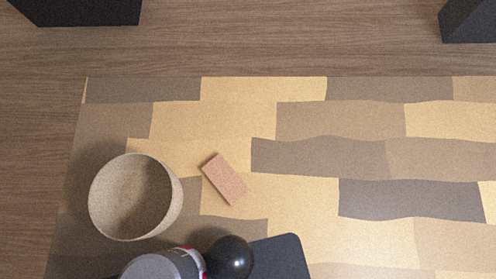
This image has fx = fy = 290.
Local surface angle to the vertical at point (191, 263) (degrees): 0°
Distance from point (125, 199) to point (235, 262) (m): 0.191 m
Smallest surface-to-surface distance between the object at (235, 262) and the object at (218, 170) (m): 0.039 m
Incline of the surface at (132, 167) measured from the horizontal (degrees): 81°
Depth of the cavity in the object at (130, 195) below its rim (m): 0.060 m
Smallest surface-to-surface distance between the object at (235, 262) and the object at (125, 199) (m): 0.059 m
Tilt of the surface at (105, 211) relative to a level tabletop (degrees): 85°
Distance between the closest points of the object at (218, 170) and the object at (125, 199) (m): 0.034 m
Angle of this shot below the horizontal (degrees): 73°
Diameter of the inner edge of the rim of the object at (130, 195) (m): 0.105 m
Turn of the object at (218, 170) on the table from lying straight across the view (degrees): 50°
